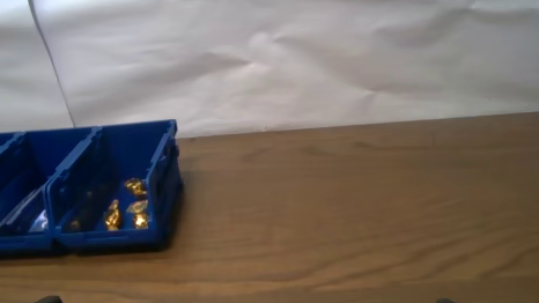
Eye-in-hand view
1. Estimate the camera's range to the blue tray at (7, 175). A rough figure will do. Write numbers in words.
Forty-three centimetres.
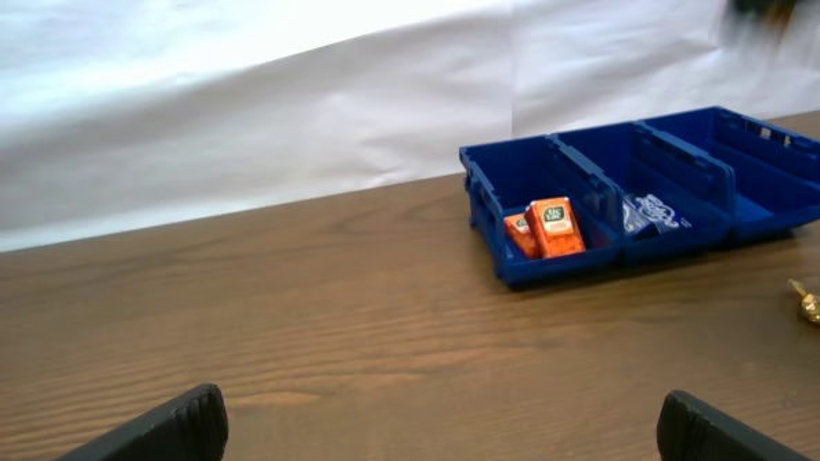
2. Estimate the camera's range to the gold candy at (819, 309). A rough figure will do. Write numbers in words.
Thirty-two centimetres.
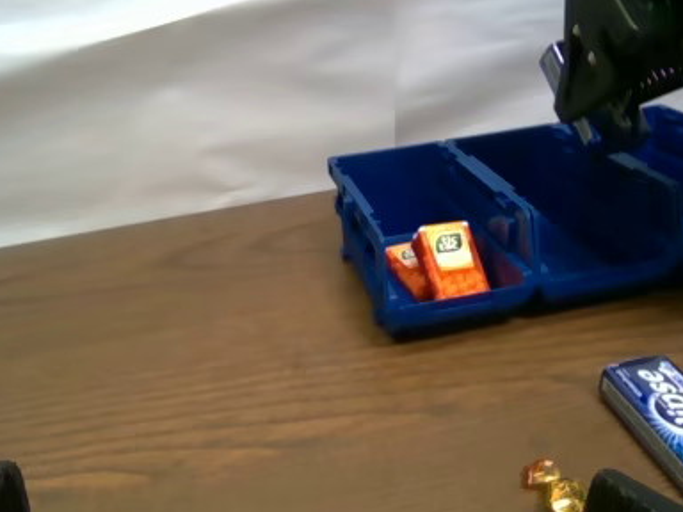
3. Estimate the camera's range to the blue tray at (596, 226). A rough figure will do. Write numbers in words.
Forty-four centimetres.
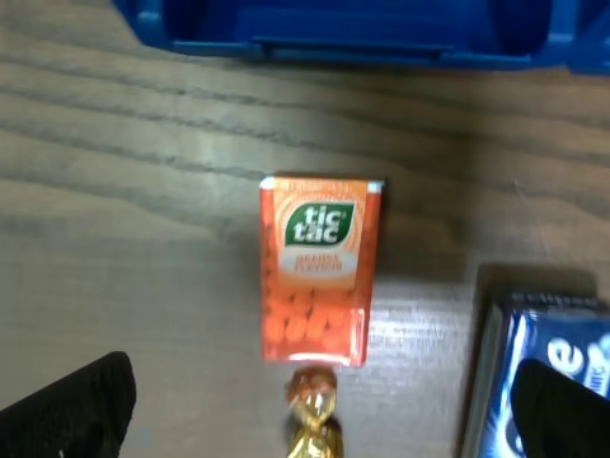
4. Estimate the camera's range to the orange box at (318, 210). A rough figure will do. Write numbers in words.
Thirteen centimetres.
